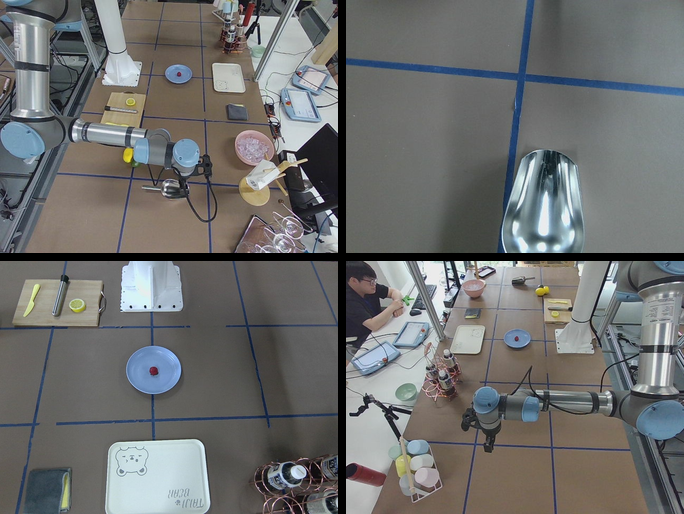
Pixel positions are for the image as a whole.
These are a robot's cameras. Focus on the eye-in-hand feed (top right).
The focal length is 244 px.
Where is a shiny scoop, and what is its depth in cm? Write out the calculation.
Location: (544, 205)
Edges: (508, 201), (581, 201)
Apparent size = 581 - 508 = 73 px
Actual size ≈ 9.4 cm
Depth = focal length * actual size / apparent size = 244 * 9.4 / 73 = 31.4 cm
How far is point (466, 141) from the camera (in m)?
0.344
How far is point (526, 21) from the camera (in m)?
0.335
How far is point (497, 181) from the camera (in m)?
0.339
